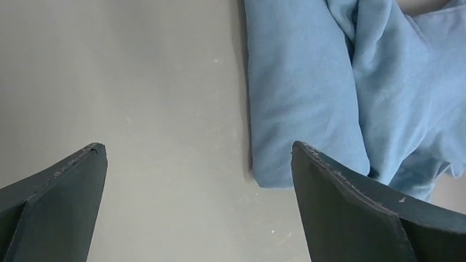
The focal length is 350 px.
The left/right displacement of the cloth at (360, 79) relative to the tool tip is 143 millimetres to the right.
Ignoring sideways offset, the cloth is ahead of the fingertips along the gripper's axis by 134 millimetres.
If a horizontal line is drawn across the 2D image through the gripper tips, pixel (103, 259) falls below it.
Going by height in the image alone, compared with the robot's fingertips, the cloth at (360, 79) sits higher.
